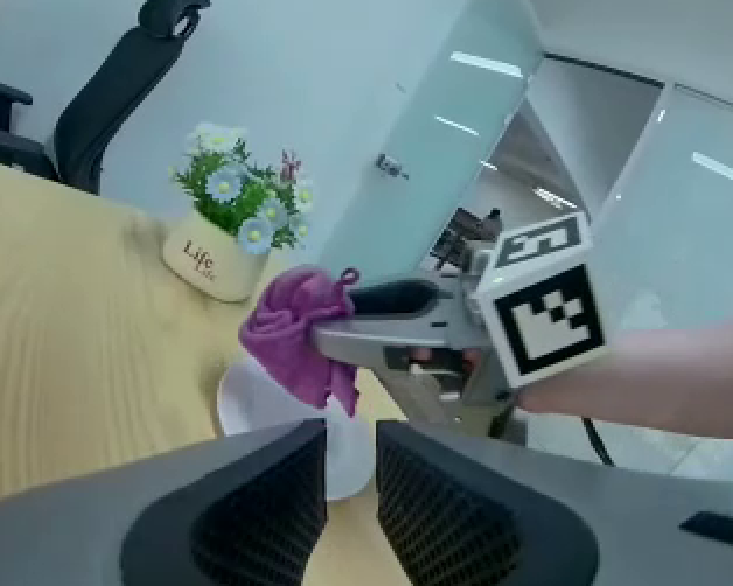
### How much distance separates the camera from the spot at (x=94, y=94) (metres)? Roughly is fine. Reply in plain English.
It's roughly 0.82 m from the lens.

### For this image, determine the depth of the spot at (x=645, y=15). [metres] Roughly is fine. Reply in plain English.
Maybe 1.56 m.

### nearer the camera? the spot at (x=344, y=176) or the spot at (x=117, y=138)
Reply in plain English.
The spot at (x=117, y=138), I think.

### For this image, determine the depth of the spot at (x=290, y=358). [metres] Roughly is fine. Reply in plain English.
Close to 0.25 m.

